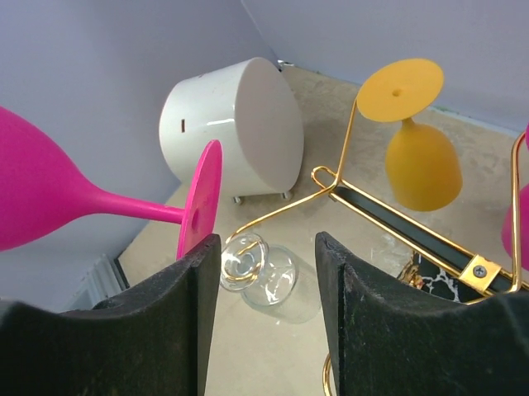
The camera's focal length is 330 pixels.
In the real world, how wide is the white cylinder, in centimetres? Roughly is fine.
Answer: 28
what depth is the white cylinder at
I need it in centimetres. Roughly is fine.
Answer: 50
